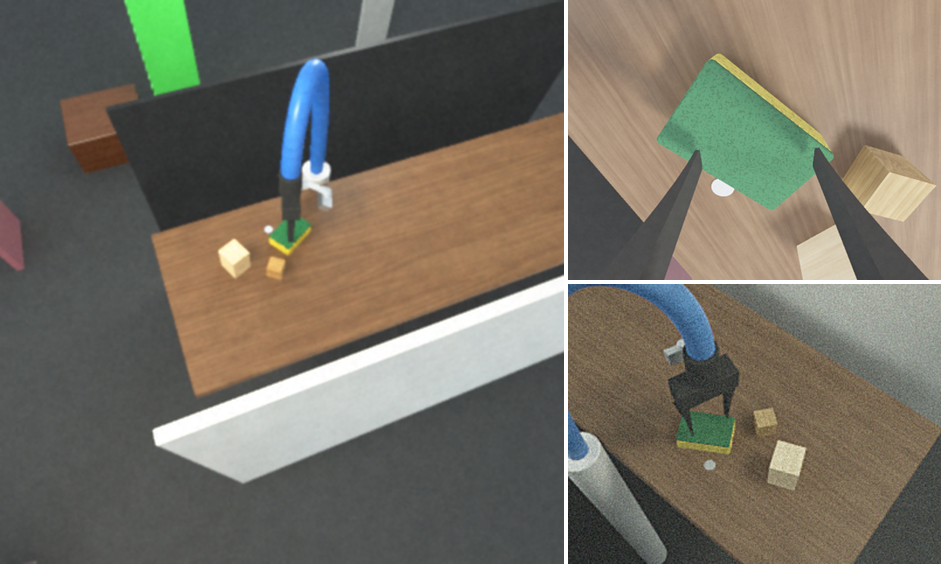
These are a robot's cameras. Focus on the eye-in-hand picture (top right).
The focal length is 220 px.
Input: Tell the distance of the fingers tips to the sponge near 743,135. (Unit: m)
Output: 0.019m
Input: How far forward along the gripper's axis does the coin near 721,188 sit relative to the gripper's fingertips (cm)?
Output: 4.3cm
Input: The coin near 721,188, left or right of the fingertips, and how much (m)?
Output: 0.036m to the left
